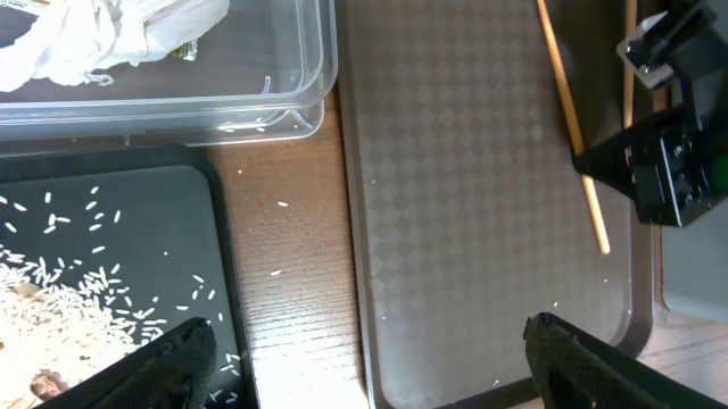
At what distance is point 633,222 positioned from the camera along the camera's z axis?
0.361 meters

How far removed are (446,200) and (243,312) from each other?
6.70 inches

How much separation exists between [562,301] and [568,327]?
0.296m

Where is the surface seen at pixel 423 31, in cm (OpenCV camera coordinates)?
(4.2, -13.1, 27.7)

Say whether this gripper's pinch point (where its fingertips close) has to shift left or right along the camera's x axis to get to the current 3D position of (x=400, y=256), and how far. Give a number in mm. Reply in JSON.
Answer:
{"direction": "right", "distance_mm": 27}

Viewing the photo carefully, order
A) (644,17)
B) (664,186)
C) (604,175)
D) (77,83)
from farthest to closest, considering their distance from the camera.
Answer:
1. (644,17)
2. (604,175)
3. (664,186)
4. (77,83)

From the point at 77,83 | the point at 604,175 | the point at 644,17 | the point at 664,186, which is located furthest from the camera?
the point at 644,17

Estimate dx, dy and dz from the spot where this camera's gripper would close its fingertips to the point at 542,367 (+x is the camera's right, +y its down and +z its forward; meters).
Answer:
(0.043, 0.006, -0.006)

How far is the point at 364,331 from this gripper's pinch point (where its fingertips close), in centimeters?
19.1

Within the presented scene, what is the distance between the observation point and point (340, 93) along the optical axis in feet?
0.849

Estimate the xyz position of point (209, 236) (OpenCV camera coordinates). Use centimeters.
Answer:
(-10.1, 2.0, 23.7)

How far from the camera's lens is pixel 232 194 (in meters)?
0.241

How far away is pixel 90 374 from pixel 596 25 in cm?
47.0

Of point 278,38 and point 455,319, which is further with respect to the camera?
point 455,319

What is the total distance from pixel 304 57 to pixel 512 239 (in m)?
0.237

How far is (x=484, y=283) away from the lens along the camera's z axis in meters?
0.309

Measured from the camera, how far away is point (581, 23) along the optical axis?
1.069ft

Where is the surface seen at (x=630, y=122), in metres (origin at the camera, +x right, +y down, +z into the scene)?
(0.249, -0.079, 0.346)

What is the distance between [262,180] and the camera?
0.247m

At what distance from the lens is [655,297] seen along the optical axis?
1.234 ft

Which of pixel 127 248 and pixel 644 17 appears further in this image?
pixel 644 17

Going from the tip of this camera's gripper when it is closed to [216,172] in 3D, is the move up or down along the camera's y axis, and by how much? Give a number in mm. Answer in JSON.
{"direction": "up", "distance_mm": 55}

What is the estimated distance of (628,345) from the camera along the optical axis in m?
0.361

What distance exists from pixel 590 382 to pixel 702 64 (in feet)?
0.814

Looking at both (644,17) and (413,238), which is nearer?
(413,238)

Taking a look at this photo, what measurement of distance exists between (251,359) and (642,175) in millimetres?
290

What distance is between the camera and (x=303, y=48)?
161 mm
